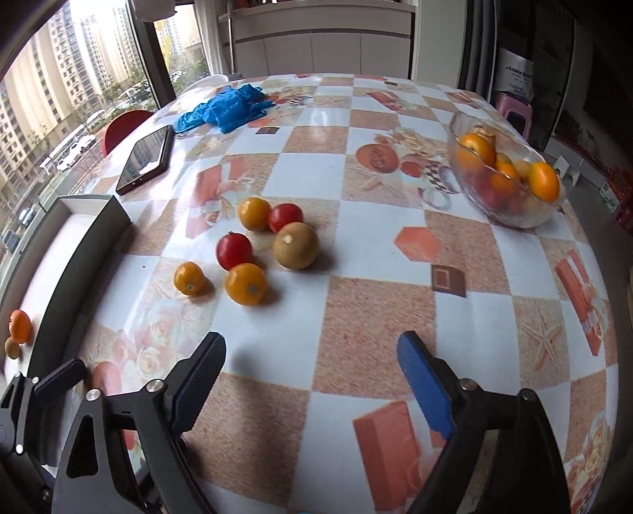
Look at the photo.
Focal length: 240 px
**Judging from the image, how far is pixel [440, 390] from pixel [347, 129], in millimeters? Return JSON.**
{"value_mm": 262}

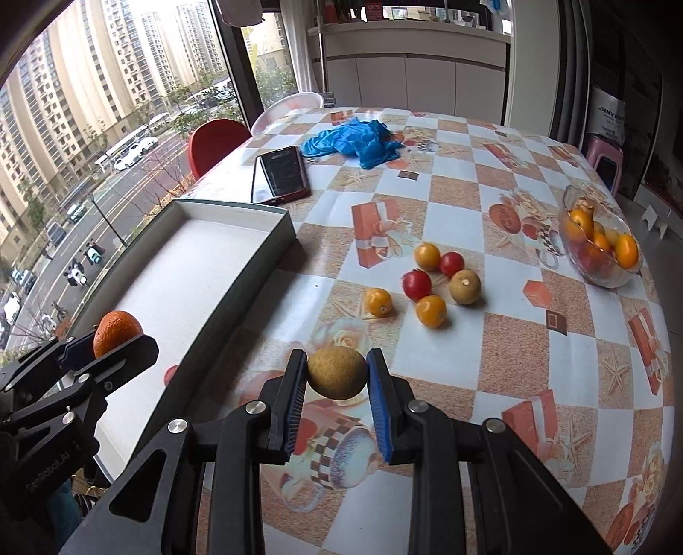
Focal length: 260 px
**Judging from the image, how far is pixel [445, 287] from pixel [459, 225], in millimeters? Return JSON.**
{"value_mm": 84}

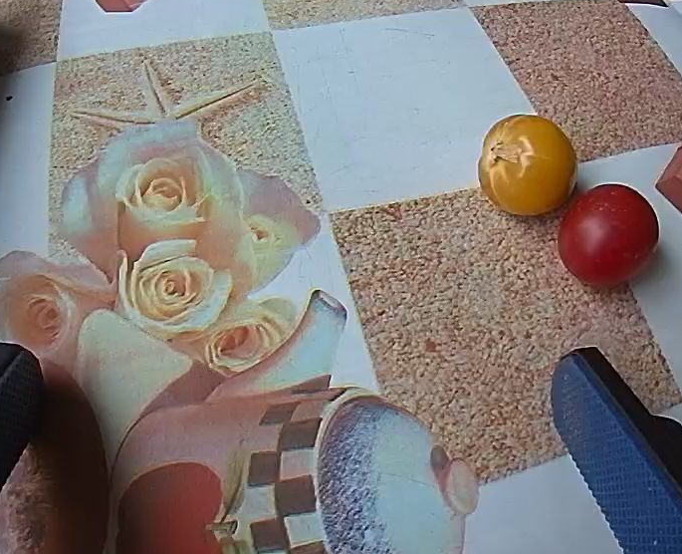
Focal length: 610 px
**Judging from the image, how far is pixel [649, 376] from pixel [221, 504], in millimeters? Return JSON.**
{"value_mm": 91}

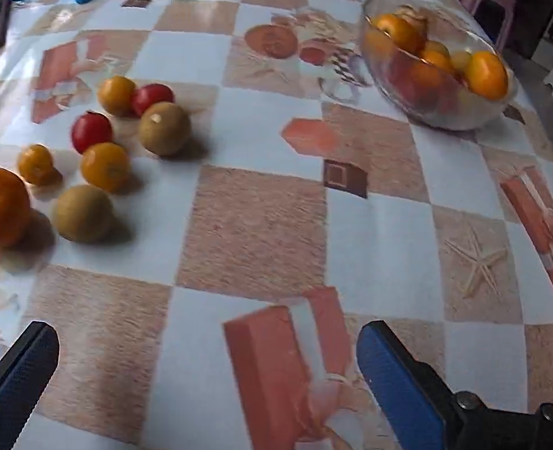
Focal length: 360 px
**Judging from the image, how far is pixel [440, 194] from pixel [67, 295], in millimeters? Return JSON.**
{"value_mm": 201}

